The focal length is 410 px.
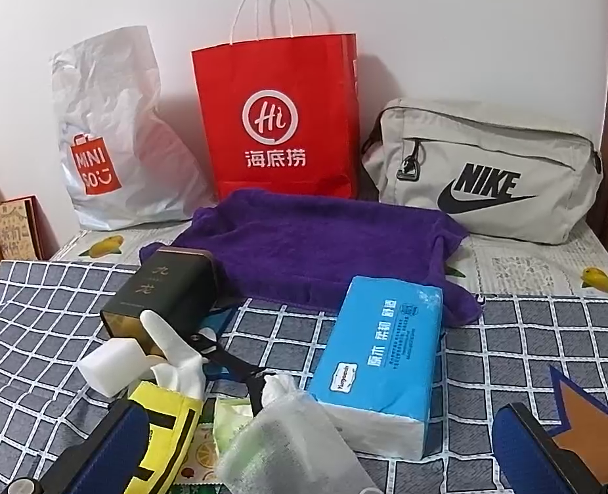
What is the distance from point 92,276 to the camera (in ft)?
1.668

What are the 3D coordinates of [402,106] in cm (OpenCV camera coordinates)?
(14.2, -20.9, 56.0)

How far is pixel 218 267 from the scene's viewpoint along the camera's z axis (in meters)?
0.452

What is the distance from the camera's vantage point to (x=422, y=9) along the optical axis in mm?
569

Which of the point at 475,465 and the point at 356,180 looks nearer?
the point at 475,465

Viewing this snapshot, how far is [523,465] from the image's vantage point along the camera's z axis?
76 mm

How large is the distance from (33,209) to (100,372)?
0.798 meters

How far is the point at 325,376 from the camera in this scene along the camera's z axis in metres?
0.285

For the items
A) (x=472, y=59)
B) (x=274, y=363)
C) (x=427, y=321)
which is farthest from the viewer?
(x=472, y=59)

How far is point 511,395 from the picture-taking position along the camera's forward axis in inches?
12.17

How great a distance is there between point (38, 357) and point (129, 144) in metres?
0.323

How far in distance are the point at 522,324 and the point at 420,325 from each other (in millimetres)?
144

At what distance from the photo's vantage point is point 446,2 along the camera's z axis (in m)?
0.555

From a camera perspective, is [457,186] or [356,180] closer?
[457,186]

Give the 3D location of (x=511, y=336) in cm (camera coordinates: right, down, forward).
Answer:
(21.0, 8.7, 36.4)

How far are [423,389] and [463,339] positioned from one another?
0.131 metres

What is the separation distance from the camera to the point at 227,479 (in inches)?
9.26

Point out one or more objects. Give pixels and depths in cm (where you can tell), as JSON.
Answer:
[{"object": "blue tissue pack", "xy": [381, 359], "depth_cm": 28.9}, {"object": "mesh drawstring bag", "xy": [293, 464]}]
